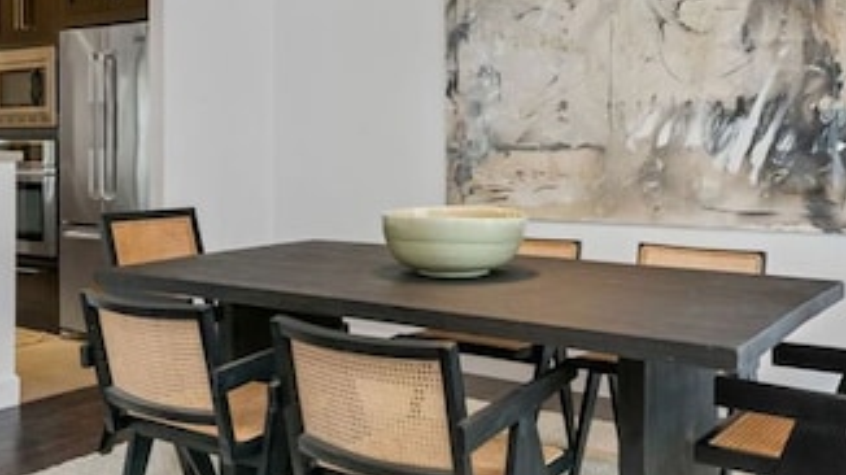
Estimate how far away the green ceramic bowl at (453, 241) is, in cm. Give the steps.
Endpoints: (383, 236), (523, 236)
Real span ≈ 38.2 cm
Span in pixels = 523 − 383 = 140 px
Focal length ≈ 920 px
Depth = focal length × real span ÷ span in pixels = 920 × 38.2 ÷ 140 = 251.0 cm
